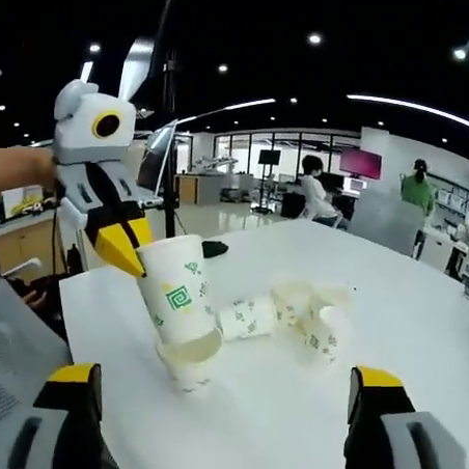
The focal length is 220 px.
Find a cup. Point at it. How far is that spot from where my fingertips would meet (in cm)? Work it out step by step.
Where the fingertips would meet: at (242, 354), depth ≈ 12.8 cm
Cup: at (175, 284), depth ≈ 16.9 cm
Ahead = object depth - fingertip depth = 16.9 - 12.8 = 4.1 cm
Right of the fingertips ≈ -4.9 cm
Down from the fingertips ≈ -4.0 cm
Distance = sqrt(ahead^2 + right^2 + down^2) = sqrt(4.1^2 + (-4.9)^2 + (-4.0)^2) = 7.5 cm
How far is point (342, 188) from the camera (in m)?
2.61
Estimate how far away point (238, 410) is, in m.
0.23
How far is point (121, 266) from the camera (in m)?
0.16
